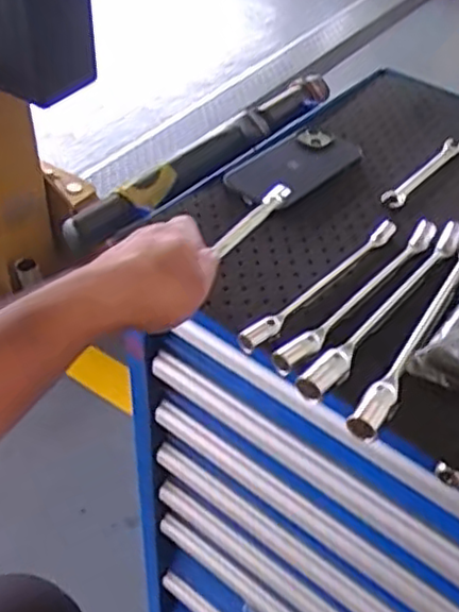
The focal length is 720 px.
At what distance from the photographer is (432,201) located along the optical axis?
2.328 ft

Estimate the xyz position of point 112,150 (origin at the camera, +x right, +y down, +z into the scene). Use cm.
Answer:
(-43.3, -57.5, 265.5)

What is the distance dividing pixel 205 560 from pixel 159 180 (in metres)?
0.500

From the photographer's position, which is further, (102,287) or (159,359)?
(159,359)

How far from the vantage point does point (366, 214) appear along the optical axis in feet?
2.273

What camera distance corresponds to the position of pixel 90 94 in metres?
2.559

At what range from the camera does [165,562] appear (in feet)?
3.464

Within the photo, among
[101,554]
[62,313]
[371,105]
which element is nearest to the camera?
[62,313]

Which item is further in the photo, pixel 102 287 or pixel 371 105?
pixel 371 105

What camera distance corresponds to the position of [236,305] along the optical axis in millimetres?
598

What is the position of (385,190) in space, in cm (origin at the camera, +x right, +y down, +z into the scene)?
(15.4, -11.4, 71.3)

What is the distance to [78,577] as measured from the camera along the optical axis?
148.8cm

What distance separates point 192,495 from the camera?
0.854 m

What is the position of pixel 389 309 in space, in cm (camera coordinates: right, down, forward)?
(12.9, 0.3, 58.3)

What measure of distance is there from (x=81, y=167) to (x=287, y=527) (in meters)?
2.121

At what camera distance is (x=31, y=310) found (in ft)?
1.413

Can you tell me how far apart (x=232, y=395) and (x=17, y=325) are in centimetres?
31.1

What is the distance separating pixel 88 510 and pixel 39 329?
115.3cm

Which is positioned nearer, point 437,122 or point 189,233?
point 189,233

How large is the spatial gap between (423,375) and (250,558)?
1.408 ft

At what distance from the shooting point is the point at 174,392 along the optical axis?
0.759 meters

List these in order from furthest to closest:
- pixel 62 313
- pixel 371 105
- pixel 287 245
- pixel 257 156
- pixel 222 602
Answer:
pixel 222 602
pixel 371 105
pixel 257 156
pixel 287 245
pixel 62 313

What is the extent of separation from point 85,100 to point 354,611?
2.146 m
